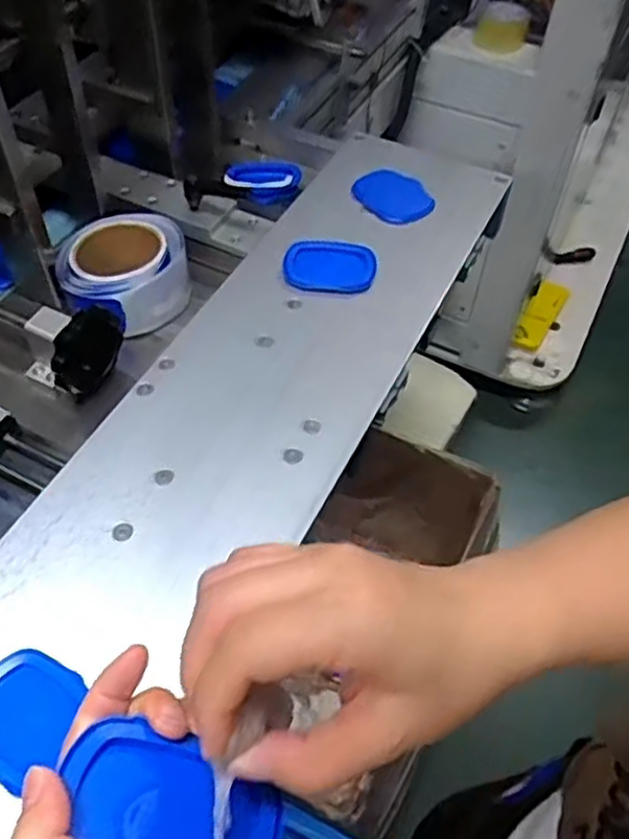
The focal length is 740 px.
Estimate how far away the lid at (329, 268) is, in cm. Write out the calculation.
Endpoints: (282, 264), (377, 271)
Physical size: about 8.7 cm
Apparent size = sqrt((377 - 282)^2 + (271 - 264)^2) = 95 px
Distance = focal length * physical size / apparent size = 740 * 8.7 / 95 = 67.8 cm
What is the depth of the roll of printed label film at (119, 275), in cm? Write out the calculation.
Endpoints: (55, 276), (189, 276)
Physical size: about 12.5 cm
Apparent size = 189 - 55 = 134 px
Distance = focal length * physical size / apparent size = 740 * 12.5 / 134 = 69.0 cm
